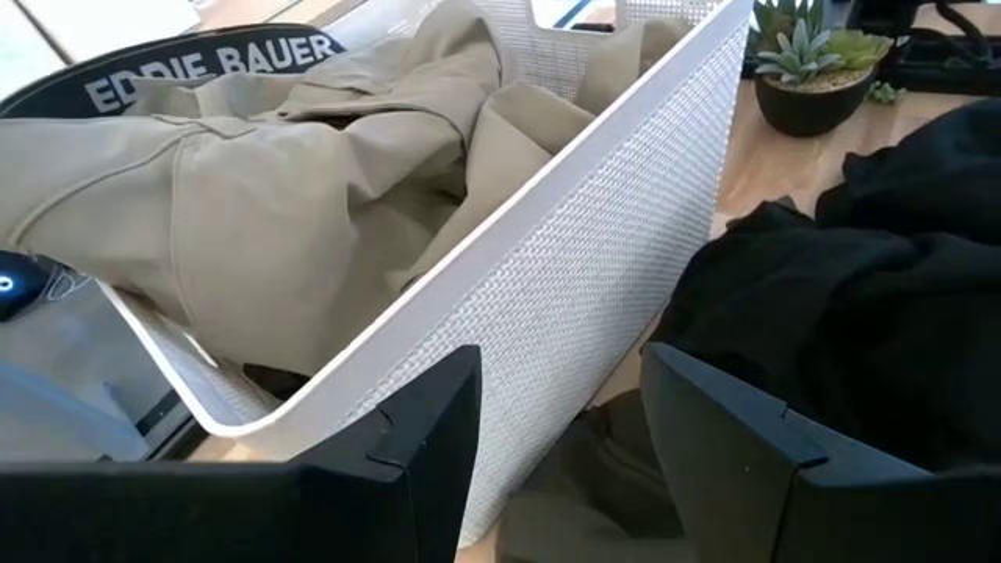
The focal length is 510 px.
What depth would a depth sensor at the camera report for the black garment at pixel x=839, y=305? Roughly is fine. 21 cm.
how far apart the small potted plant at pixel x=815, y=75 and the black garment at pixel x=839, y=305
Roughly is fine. 36 cm.
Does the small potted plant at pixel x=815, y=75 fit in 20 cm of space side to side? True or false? True.
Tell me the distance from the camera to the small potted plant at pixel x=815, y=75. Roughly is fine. 47 cm.
